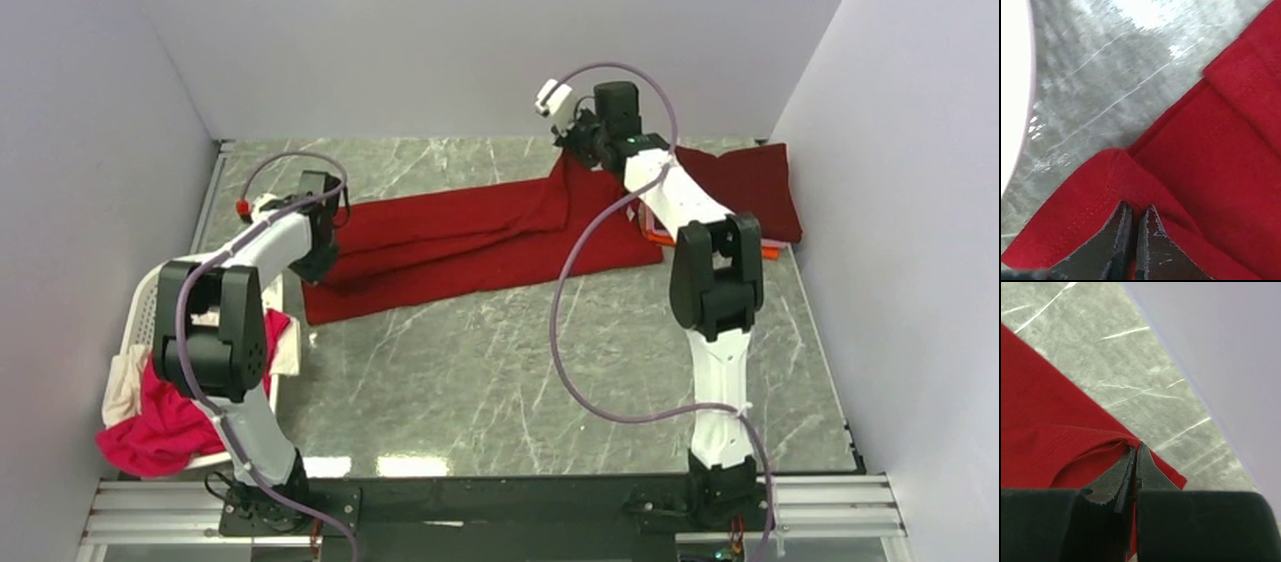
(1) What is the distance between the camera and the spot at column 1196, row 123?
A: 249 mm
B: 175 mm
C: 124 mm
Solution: B
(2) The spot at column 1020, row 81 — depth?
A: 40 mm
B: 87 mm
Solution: B
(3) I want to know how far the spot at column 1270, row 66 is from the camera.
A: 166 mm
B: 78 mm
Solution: A
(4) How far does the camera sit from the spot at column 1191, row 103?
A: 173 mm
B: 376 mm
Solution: A
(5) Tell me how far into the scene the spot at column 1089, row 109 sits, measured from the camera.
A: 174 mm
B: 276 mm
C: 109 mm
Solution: A
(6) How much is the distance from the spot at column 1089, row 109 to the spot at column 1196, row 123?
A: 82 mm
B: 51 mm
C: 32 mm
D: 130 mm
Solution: B
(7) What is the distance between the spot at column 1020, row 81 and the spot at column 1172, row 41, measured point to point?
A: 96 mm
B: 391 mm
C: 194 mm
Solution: A
